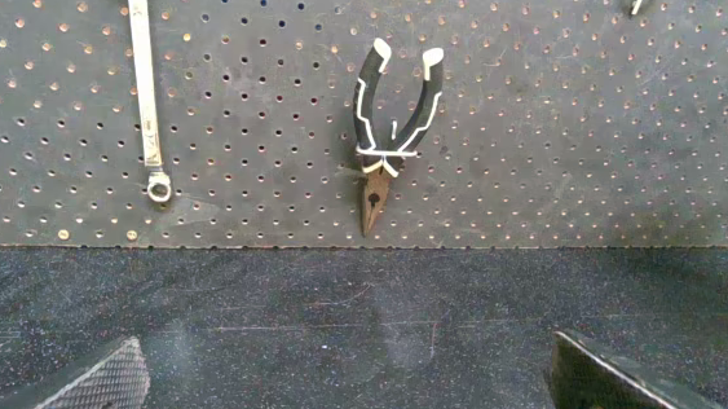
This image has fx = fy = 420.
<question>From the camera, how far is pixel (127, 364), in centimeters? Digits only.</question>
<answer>8.4</answer>
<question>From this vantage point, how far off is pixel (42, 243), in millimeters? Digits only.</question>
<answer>321</answer>
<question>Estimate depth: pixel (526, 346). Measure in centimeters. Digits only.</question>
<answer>31.2</answer>
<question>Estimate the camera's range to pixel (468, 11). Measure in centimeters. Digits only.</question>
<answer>31.1</answer>
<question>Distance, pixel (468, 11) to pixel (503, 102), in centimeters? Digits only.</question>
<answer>8.0</answer>
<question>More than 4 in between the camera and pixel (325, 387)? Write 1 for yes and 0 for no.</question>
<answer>1</answer>
